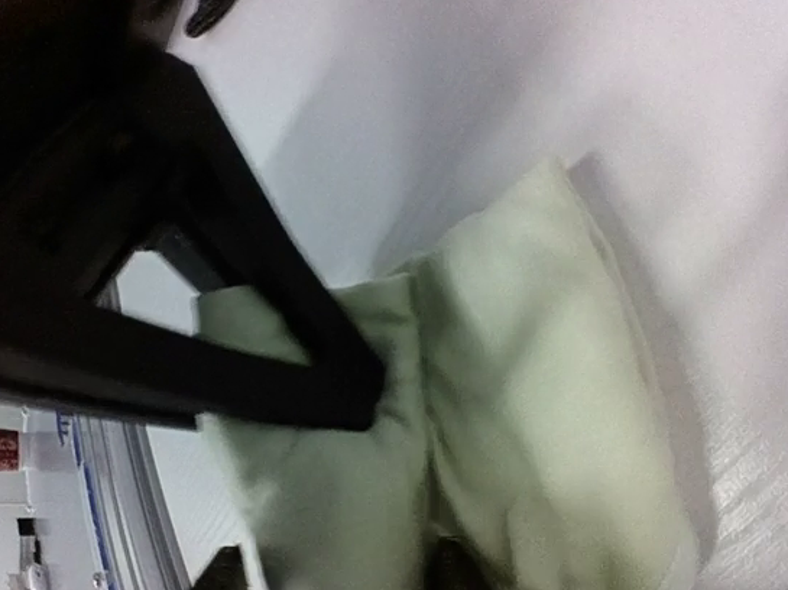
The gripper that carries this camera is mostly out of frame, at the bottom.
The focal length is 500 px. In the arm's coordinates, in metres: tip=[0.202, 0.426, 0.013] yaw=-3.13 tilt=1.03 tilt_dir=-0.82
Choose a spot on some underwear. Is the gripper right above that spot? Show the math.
Underwear: at (542, 446)
Where the gripper would land: (340, 569)
Gap right in the image ≈ 0.040 m
Gap up in the image ≈ 0.025 m
Image right, in the arm's axes = (cos(yaw), sin(yaw)) = (cos(-3.13), sin(-3.13)) = (-1.000, -0.012)
Image up, in the arm's axes = (-sin(yaw), cos(yaw)) = (0.012, -1.000)
Move = gap right · image right + gap up · image up = 0.040 · (-1.000, -0.012) + 0.025 · (0.012, -1.000) = (-0.040, -0.025) m
Goal = tip + move = (0.202, 0.426) + (-0.040, -0.025) = (0.162, 0.401) m
Distance to move = √((-0.040)² + (-0.025)²) = 0.047 m
Lined up (within 0.02 m)? 0.047 ≥ 0.02, so no
